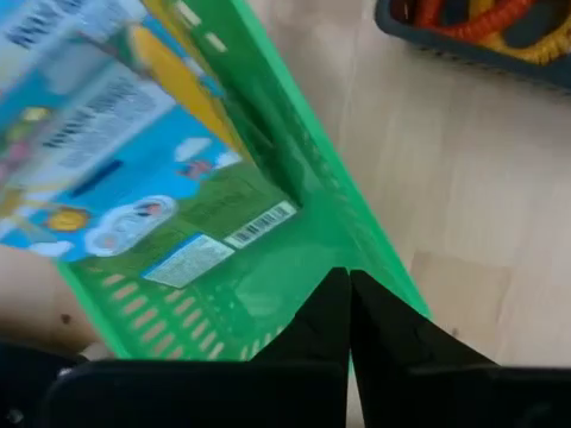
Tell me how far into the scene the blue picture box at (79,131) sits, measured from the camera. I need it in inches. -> Roughly 4.2 in.
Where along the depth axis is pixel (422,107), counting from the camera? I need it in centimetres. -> Close to 18.5 cm.
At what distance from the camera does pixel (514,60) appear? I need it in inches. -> It's 5.7 in away.
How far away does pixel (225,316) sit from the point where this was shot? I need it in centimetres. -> About 21.2 cm from the camera.
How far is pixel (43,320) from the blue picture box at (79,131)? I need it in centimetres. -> Looks like 17.3 cm.
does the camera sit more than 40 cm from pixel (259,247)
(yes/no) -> no
